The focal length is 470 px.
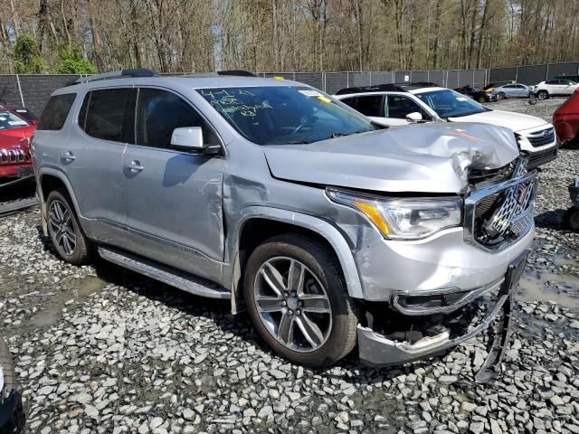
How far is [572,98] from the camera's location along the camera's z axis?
9.75 metres

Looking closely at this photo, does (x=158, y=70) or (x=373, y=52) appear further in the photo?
(x=373, y=52)

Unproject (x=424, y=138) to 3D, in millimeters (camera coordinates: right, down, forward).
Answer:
(848, -491, 2953)

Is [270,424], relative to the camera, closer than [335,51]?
Yes

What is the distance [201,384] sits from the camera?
2.97 meters

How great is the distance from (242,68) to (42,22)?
10.1 metres

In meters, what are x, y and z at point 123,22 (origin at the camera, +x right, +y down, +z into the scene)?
(-6.49, -7.62, 18.41)

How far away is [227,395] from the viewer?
113 inches

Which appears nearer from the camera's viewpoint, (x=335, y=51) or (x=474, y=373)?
(x=474, y=373)

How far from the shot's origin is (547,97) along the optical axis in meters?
35.1

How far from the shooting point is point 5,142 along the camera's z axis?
7664 mm

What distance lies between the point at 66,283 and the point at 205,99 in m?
2.53

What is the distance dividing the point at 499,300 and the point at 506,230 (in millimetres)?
428

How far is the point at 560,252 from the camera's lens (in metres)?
4.87

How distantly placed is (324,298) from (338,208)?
1.88 ft

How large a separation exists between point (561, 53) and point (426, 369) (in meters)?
64.1

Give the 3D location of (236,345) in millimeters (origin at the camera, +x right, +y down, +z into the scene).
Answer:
(-379, 924, 3375)

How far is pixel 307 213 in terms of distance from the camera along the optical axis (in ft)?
8.87

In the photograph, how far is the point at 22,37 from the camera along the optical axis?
65.4 ft

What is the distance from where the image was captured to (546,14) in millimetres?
55031

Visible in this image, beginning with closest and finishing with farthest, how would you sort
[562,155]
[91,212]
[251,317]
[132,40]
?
1. [251,317]
2. [91,212]
3. [562,155]
4. [132,40]

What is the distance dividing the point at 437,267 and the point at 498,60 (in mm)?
63199

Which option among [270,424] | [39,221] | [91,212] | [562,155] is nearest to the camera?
[270,424]
